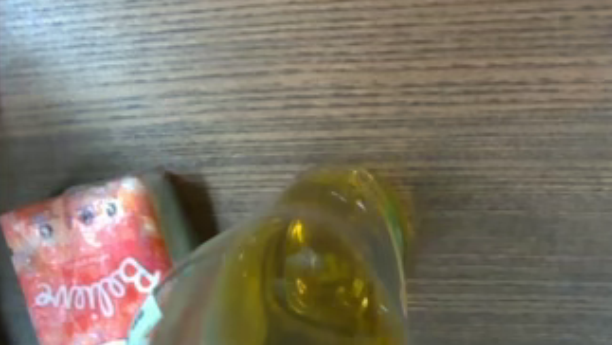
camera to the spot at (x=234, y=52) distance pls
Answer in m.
That's 0.207 m.
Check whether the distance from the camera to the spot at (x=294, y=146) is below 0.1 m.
no
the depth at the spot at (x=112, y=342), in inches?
Looks like 7.6 in.
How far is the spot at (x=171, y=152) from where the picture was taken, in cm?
About 21.4 cm from the camera.
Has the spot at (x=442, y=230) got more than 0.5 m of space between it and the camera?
no
